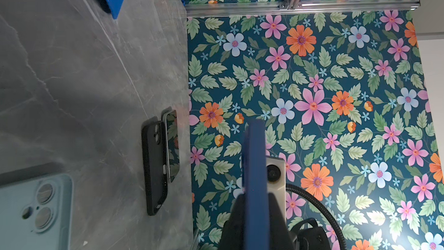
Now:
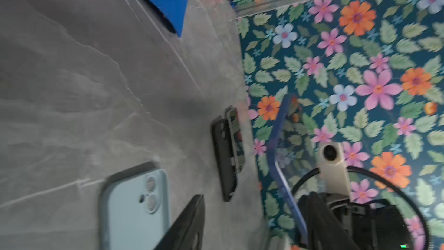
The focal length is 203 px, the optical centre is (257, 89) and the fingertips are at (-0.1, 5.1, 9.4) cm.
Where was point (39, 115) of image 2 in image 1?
out of view
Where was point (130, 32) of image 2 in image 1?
out of view
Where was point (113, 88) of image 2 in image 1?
[3, 61]
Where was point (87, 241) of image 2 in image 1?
out of view
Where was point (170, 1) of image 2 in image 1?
out of view
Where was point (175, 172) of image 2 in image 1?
[85, 179]
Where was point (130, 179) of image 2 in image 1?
[12, 186]
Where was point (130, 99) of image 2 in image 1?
[30, 79]
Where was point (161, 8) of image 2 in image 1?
out of view
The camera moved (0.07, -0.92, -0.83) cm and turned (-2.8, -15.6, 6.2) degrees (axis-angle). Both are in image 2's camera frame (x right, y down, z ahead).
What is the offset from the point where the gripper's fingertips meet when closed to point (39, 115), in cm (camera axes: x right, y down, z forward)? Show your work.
Same point in image 1: out of view, so can't triangulate
Depth by eye ≈ 14.0 cm
Right of the camera = (x - centre x) · depth / focal length = (39 - 257) · 14.0 / 203 = -15.0 cm
Down from the camera = (y - centre y) · depth / focal length = (115 - 89) · 14.0 / 203 = 1.8 cm
Offset = (right, down, depth) - fingertips = (-15.0, 1.8, 14.0) - (-0.1, 5.1, 9.4) = (-14.9, -3.3, 4.6) cm
Is that point where the fingertips would close? no
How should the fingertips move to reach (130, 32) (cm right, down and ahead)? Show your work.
Same point in image 1: out of view, so can't triangulate
Depth by eye ≈ 23.4 cm
Right of the camera ≈ -14.6 cm
Down from the camera ≈ -6.1 cm
Offset = (right, down, depth) - fingertips = (-14.6, -6.1, 23.4) - (-0.1, 5.1, 9.4) = (-14.5, -11.2, 14.0) cm
Is that point where the fingertips would close? no
